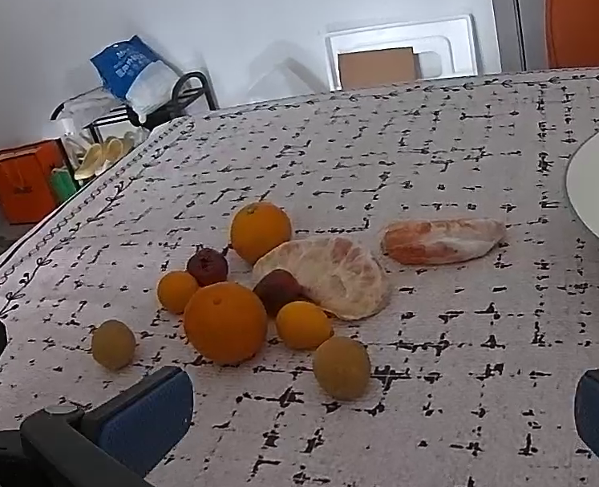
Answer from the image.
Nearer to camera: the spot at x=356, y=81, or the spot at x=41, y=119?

spot at x=356, y=81

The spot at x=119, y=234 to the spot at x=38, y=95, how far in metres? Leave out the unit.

2.20

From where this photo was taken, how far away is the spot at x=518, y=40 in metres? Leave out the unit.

1.58

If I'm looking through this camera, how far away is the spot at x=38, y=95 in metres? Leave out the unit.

2.32

